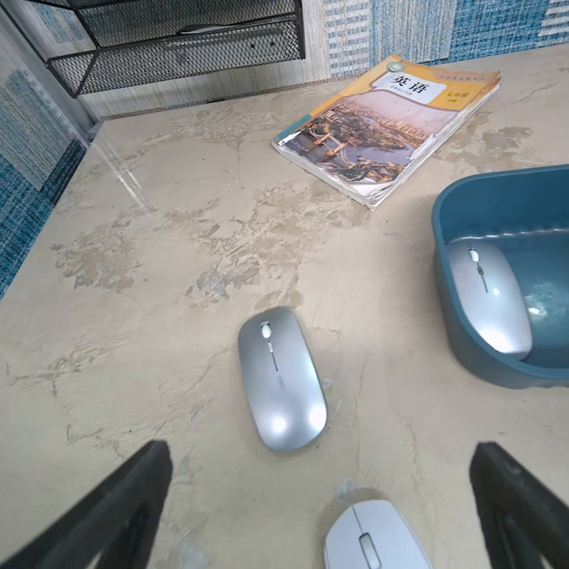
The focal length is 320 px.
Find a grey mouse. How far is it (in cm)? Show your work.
Pixel: (283, 390)
Opposite edges: (259, 313), (301, 447)
Size in the image = sqrt((301 - 259)^2 + (447 - 313)^2) = 140 px
Real size: about 10.4 cm
Distance = focal length * real size / size in the image = 320 * 10.4 / 140 = 23.8 cm
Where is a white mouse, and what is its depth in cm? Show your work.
Pixel: (372, 540)
Opposite edges: (327, 534), (414, 534)
Size in the image = 414 - 327 = 87 px
Real size: about 5.1 cm
Distance = focal length * real size / size in the image = 320 * 5.1 / 87 = 18.8 cm
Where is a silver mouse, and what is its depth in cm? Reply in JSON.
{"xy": [489, 291], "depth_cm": 24.7}
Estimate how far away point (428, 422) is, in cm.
23.1
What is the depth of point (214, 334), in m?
0.29
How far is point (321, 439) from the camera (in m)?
0.23
